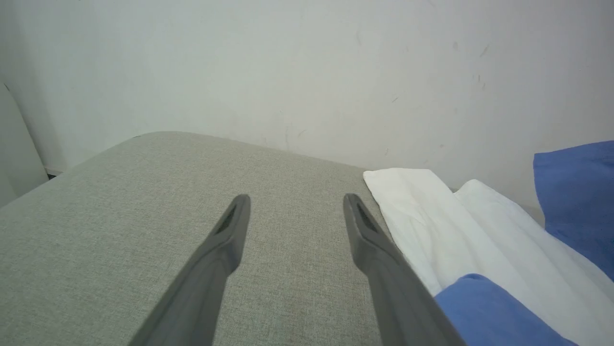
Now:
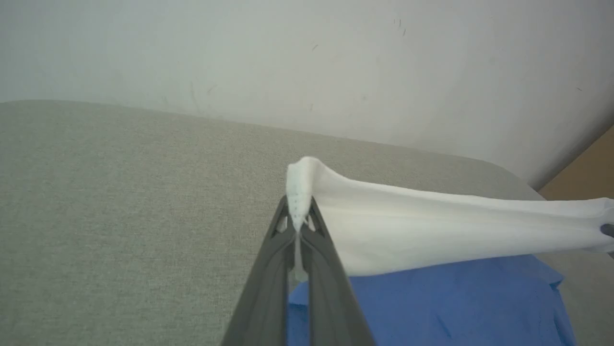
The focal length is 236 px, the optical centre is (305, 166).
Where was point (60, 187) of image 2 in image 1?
[201, 186]
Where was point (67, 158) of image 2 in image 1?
[205, 169]
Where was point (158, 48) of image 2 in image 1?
[266, 100]
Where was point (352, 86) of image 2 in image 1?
[428, 134]
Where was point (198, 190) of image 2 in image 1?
[295, 201]
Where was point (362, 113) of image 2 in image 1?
[438, 160]
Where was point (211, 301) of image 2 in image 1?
[306, 282]
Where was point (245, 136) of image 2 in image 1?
[330, 168]
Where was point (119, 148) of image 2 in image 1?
[239, 166]
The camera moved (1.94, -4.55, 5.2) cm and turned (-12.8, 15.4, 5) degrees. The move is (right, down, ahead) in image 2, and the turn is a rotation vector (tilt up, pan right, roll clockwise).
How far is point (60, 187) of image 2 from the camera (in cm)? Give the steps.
In image 1: (201, 186)
Lens distortion: too large to triangulate
Estimated depth: about 22.8 cm
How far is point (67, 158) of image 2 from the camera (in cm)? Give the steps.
In image 1: (205, 169)
Lens distortion: too large to triangulate
Estimated depth: about 25.8 cm
